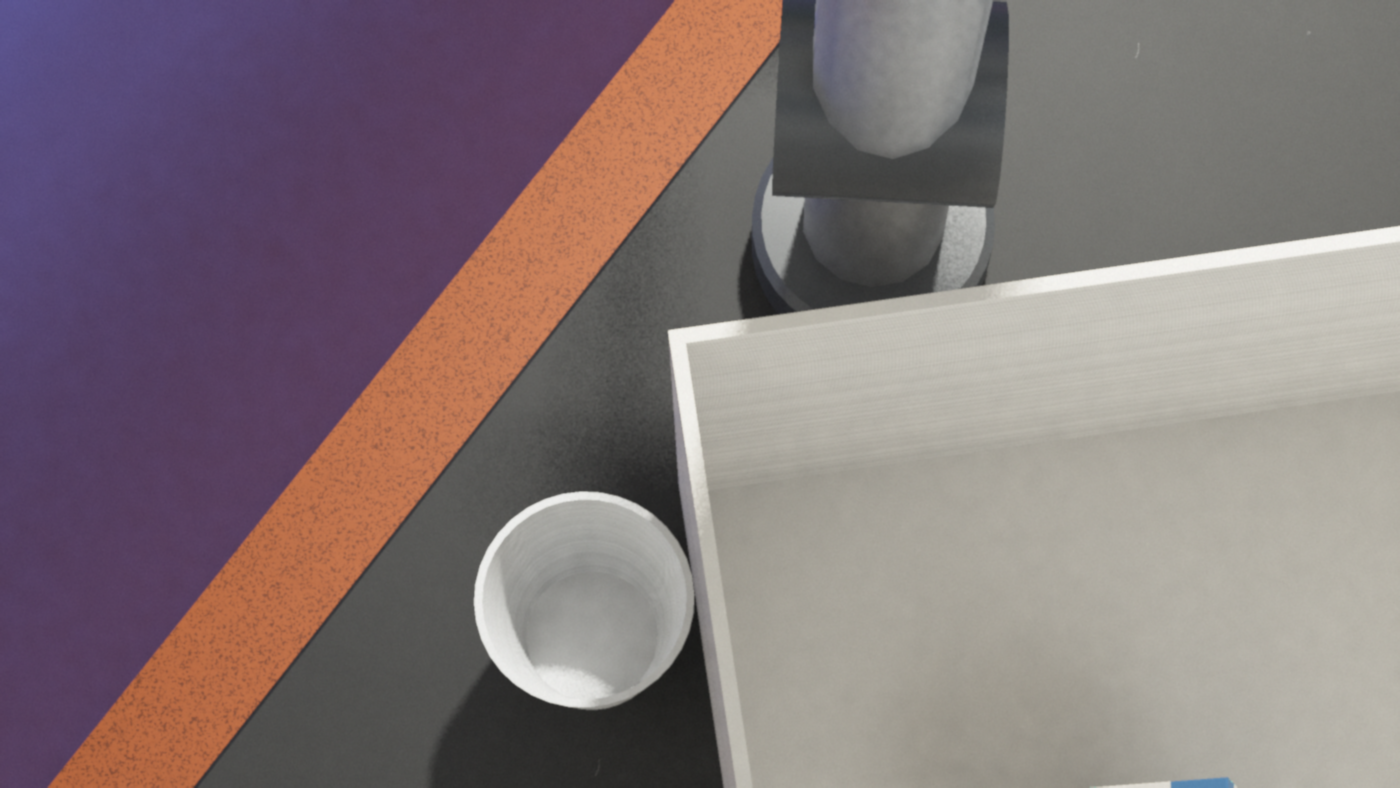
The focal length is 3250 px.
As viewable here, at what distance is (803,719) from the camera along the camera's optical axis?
1.334m

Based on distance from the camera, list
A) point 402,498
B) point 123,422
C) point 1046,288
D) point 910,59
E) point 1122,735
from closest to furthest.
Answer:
point 910,59
point 1046,288
point 1122,735
point 123,422
point 402,498

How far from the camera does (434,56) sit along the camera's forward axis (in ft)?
5.893

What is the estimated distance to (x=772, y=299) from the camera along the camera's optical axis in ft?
4.505

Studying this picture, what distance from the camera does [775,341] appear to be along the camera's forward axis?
3.828ft

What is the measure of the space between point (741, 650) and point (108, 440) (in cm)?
50.7

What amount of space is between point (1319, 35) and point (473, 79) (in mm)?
615

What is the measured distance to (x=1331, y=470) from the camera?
4.464ft

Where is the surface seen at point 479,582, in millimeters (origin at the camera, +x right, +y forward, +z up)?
(-87, 1277, -74)

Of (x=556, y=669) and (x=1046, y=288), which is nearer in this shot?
(x=1046, y=288)

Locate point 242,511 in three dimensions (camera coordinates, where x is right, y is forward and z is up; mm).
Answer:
(-284, 2015, -73)

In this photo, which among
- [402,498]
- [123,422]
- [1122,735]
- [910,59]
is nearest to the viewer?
[910,59]

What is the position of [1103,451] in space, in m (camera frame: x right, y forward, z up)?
(0.169, 1.364, -0.024)

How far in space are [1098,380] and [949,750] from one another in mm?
168

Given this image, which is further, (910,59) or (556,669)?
(556,669)

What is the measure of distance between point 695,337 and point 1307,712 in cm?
34.3

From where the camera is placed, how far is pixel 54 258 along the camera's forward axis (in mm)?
1500

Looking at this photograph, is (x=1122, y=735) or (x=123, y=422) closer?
(x=1122, y=735)

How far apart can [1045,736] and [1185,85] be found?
0.294 m

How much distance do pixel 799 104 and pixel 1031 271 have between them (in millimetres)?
231

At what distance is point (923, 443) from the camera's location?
4.387 ft

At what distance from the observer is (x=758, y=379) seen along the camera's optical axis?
1211mm

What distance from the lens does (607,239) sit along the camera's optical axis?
83.14 inches
